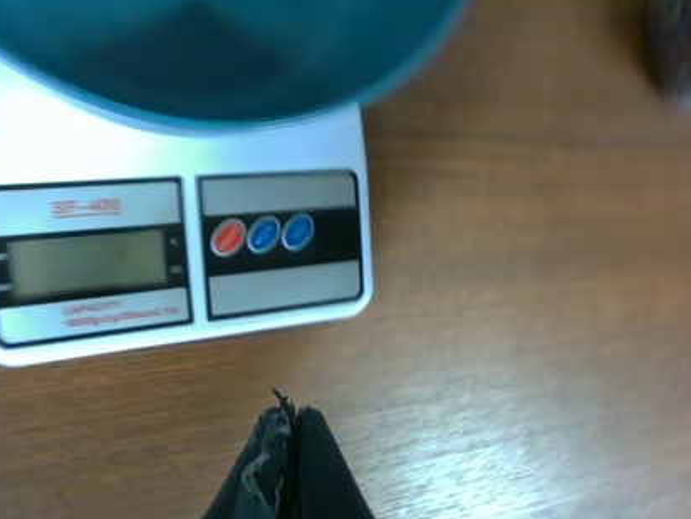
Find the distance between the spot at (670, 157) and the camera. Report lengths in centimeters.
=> 35.0 centimeters
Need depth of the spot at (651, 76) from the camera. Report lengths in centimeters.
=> 34.7 centimeters
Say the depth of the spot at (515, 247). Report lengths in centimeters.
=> 29.4 centimeters
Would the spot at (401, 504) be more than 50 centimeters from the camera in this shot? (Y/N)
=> N
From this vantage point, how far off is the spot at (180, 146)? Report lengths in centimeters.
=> 20.0 centimeters
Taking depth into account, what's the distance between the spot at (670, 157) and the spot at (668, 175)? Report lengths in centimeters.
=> 1.2 centimeters
